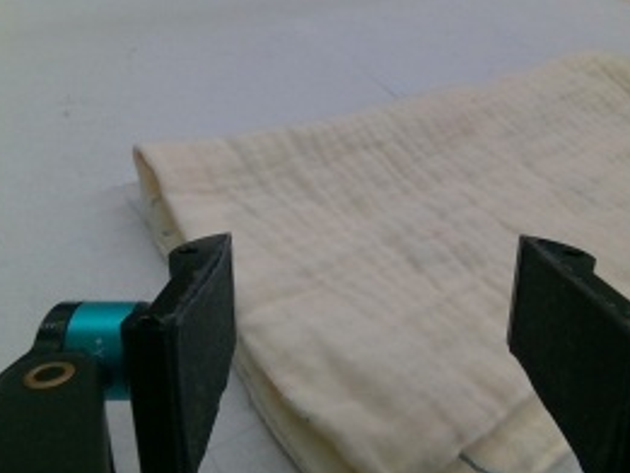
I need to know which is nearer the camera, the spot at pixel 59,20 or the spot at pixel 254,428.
The spot at pixel 254,428.

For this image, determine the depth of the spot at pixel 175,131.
~0.218 m.

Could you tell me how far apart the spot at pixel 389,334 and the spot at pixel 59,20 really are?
~0.235 m.

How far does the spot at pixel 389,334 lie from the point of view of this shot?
~0.161 m.

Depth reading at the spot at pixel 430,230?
~0.199 m.

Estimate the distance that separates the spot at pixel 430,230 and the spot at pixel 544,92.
~0.131 m.

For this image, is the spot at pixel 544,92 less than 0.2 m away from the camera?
No.

